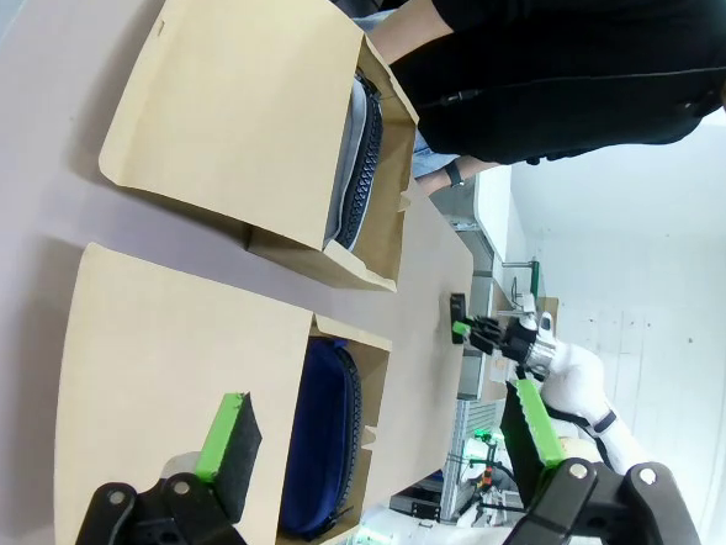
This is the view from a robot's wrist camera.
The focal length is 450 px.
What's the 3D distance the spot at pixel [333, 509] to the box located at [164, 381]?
about 250 mm
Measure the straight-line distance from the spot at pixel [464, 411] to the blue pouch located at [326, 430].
about 1762 mm
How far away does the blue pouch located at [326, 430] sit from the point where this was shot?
about 430 mm
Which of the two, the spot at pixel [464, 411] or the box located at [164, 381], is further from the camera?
the spot at pixel [464, 411]
